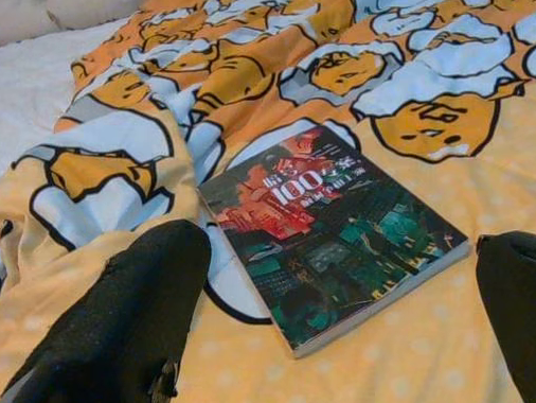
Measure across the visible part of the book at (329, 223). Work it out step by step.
True size ≈ 14.0 cm
Edge pixels: (247, 274), (397, 182)
Apparent size = sqrt((397 - 247)^2 + (274 - 182)^2) = 176 px
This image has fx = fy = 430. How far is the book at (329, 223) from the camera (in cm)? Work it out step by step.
Distance from the camera = focal length * true size / apparent size = 430 * 14.0 / 176 = 34.2 cm
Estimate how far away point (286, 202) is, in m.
0.361
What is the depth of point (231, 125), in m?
0.491
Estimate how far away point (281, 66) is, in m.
0.611
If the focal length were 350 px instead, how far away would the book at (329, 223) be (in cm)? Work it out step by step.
Distance from the camera = focal length * true size / apparent size = 350 * 14.0 / 176 = 27.8 cm
